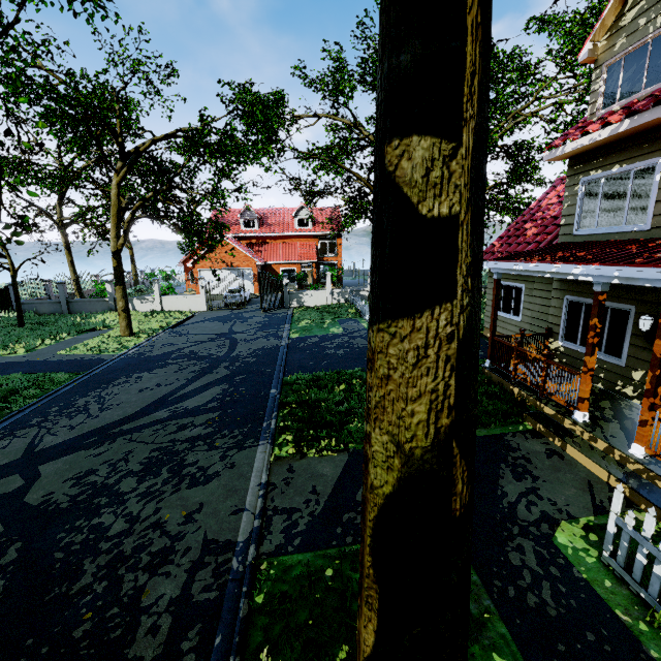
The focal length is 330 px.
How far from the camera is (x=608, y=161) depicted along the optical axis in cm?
770

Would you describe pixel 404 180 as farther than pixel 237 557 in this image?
No

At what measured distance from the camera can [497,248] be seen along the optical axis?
13609 millimetres

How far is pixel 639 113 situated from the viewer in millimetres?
6938

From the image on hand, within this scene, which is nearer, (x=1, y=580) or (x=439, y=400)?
(x=439, y=400)

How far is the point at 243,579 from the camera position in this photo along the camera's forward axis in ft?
13.9

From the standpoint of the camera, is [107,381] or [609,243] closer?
[609,243]

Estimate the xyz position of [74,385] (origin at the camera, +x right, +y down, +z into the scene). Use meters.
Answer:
(-8.47, 1.83, 10.95)

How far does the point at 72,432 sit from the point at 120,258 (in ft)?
37.3

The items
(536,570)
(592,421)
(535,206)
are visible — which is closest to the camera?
(536,570)

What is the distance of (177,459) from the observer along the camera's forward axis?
677 centimetres

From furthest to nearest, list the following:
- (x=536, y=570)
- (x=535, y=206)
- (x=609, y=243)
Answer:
(x=535, y=206), (x=609, y=243), (x=536, y=570)

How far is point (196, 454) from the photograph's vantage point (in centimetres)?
689

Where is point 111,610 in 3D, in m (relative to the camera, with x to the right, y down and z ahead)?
(-2.58, 3.29, 3.88)

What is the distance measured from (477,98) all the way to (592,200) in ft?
28.9

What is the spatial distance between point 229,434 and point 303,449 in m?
1.92

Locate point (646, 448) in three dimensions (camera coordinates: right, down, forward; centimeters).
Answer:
(512, 192, 537)

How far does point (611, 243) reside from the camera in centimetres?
729

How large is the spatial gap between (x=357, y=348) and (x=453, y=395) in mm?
11861

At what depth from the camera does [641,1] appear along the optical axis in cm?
681

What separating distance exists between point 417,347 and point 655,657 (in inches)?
168

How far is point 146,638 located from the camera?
359 cm

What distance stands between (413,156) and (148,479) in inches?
272
